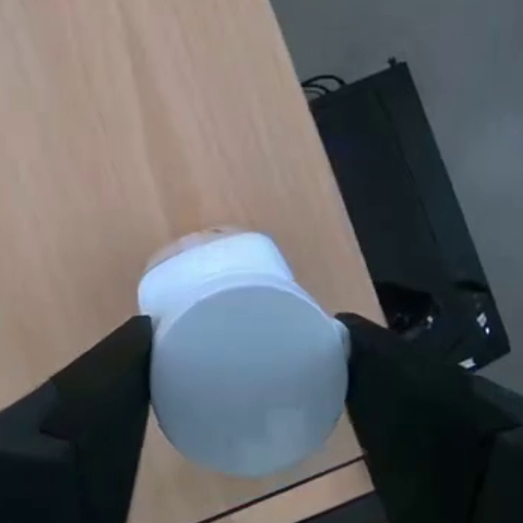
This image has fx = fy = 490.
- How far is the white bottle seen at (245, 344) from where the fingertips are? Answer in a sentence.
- The fingertips are 1.7 cm from the white bottle seen at (245, 344).
